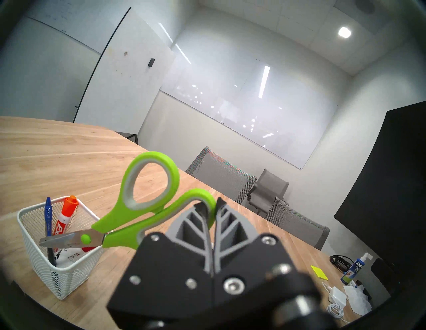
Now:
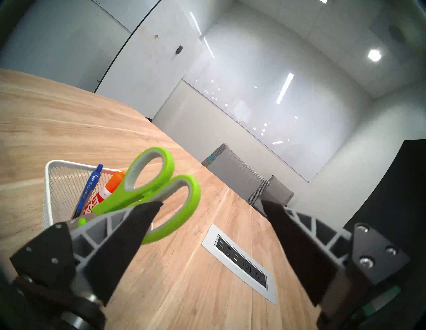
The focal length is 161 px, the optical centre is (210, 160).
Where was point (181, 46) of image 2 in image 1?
[152, 59]
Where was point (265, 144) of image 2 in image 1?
[252, 139]
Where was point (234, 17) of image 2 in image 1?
[201, 20]
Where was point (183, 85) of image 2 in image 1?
[162, 95]
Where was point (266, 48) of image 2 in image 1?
[237, 46]
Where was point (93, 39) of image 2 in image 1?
[64, 67]
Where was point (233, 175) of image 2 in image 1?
[220, 176]
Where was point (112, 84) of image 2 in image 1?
[91, 106]
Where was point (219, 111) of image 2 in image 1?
[202, 115]
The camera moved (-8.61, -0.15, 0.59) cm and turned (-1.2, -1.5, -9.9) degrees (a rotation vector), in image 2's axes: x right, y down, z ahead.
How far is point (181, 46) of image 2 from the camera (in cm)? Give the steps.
Same point in image 1: (152, 59)
Lens distortion: too large to triangulate
Depth ~ 213.7 cm
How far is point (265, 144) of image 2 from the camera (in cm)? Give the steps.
Same point in image 1: (252, 139)
Lens distortion: small
With the camera's turn undone = (252, 139) rotated by (1.2, 1.5, 9.9) degrees = (260, 143)
Parallax in x = 260 - 265 = -5 px, too small to triangulate
Depth ~ 253.7 cm
